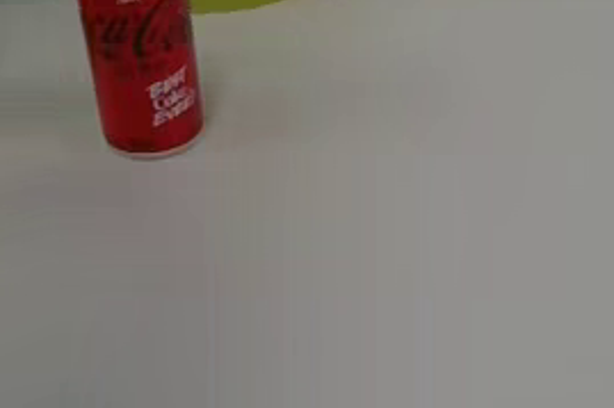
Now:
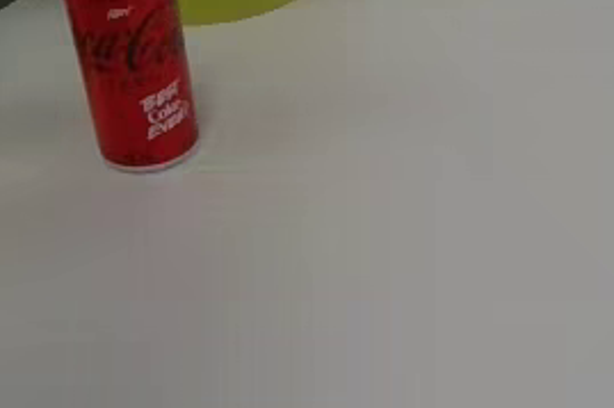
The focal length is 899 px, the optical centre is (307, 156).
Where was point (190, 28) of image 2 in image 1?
[199, 16]
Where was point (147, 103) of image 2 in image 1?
[153, 90]
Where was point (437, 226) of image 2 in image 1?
[440, 224]
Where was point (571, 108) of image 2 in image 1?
[578, 110]
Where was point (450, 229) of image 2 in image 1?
[453, 226]
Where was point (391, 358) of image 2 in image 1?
[391, 354]
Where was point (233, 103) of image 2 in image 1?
[239, 93]
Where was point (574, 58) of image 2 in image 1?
[581, 60]
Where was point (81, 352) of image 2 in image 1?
[80, 336]
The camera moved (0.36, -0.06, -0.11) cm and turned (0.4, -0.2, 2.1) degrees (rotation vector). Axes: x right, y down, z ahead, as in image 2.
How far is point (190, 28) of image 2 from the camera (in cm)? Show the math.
In image 1: (199, 16)
Lens distortion: small
Corrected for the turn = (199, 16) rotated by (-0.4, 0.2, -2.1) degrees = (197, 26)
Parallax in x = 197 - 190 = 7 px, too small to triangulate
Depth by eye ~ 59.0 cm
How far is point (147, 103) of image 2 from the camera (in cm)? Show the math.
In image 1: (153, 90)
Lens distortion: small
Corrected for the turn = (153, 90) rotated by (-0.4, 0.2, -2.1) degrees = (154, 102)
Parallax in x = 154 - 147 = 7 px, too small to triangulate
Depth by eye ~ 42.8 cm
